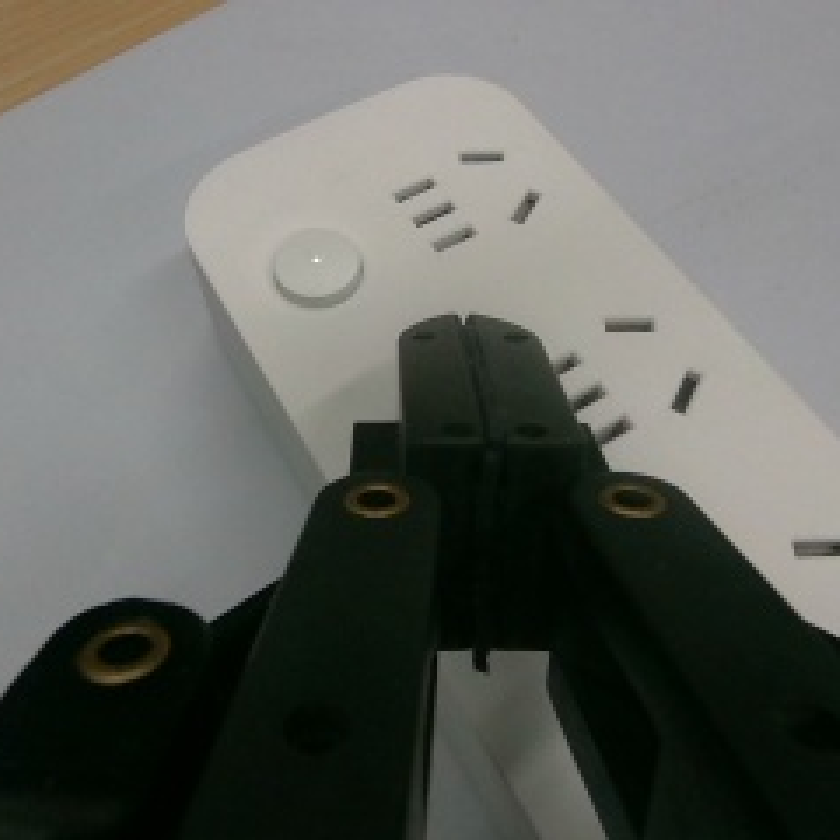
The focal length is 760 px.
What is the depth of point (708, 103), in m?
0.186
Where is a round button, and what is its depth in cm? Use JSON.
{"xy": [316, 267], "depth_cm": 12.4}
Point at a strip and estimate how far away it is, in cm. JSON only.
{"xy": [719, 421], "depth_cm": 11.3}
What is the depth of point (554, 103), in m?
0.186
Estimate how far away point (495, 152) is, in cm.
13.7
